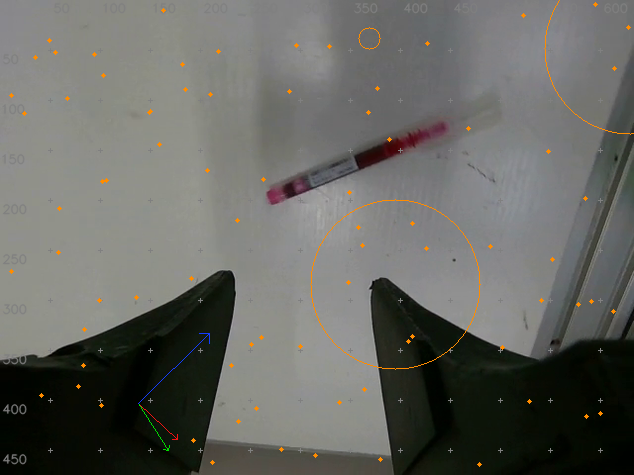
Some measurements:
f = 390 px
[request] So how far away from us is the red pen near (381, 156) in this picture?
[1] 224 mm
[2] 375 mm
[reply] 1
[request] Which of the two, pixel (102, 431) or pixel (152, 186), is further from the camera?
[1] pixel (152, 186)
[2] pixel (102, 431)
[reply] 1
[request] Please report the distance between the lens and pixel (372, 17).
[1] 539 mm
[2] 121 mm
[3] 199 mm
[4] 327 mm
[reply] 3
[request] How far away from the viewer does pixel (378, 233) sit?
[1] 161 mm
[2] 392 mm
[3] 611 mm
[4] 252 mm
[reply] 4
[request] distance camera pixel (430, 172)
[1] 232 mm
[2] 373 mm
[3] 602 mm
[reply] 1
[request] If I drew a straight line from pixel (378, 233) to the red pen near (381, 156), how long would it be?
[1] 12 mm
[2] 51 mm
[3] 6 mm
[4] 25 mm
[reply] 2
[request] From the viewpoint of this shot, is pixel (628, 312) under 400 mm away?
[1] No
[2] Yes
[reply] 2
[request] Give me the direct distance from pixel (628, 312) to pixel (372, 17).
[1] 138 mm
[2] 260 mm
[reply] 2
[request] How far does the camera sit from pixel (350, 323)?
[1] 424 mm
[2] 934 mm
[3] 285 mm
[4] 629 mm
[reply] 3
